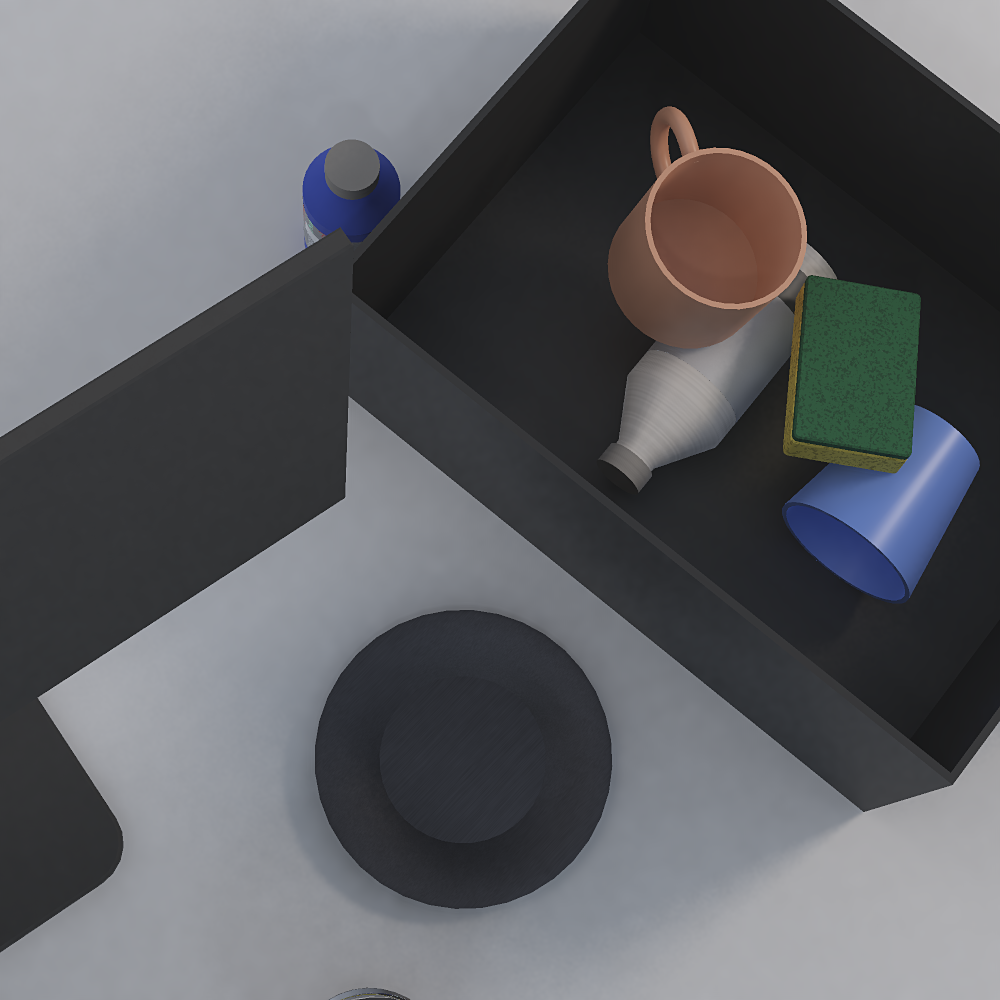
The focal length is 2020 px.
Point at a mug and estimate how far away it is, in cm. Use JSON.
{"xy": [704, 241], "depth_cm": 114.5}
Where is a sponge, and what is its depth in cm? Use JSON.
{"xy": [852, 374], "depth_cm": 110.7}
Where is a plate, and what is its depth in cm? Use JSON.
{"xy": [463, 759], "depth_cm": 114.1}
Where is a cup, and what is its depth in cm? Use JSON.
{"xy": [885, 511], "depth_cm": 110.7}
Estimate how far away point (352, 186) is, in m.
1.10
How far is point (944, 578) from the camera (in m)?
1.19
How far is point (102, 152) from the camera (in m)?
1.21
